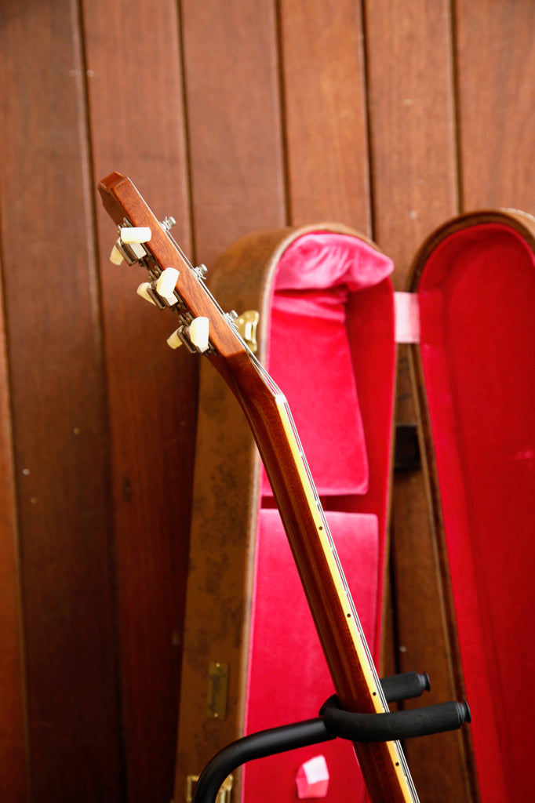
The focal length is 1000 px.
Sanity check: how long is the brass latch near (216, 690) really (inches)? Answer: 1.9
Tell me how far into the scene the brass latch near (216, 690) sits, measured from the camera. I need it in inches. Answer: 33.3
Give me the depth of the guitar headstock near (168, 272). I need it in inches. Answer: 25.5
